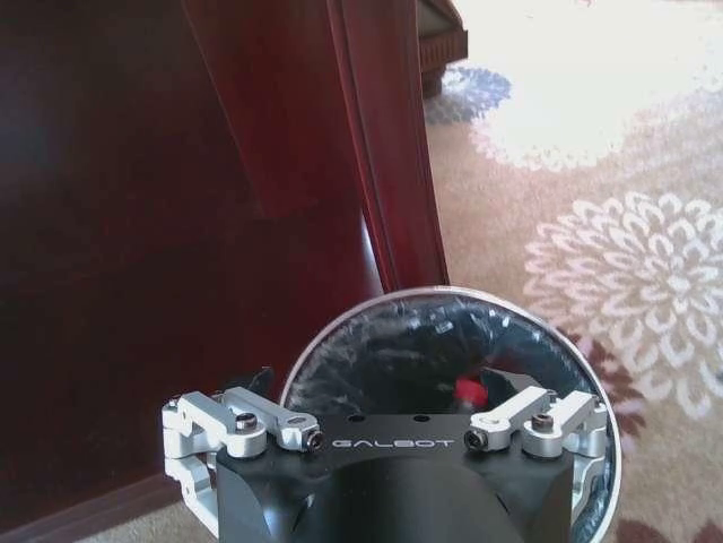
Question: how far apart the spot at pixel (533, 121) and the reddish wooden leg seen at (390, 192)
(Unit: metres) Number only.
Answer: 0.857

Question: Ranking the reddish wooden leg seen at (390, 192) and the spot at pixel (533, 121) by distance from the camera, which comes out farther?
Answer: spot at pixel (533, 121)

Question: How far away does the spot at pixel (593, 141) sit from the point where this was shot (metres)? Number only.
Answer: 1.001

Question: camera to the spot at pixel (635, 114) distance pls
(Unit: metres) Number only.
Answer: 1.054

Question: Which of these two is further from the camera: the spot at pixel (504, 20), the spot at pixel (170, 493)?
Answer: spot at pixel (504, 20)

